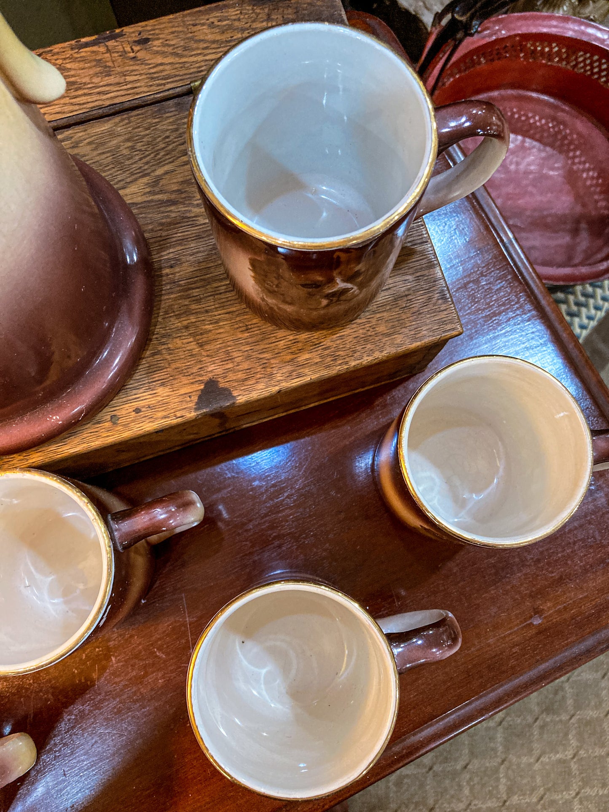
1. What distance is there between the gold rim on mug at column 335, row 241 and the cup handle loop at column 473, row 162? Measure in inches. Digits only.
3.3
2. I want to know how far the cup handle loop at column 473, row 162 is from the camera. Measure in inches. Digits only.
11.0
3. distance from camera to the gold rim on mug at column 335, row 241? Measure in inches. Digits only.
9.1
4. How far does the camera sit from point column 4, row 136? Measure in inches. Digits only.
8.5
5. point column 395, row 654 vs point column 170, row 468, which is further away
point column 170, row 468
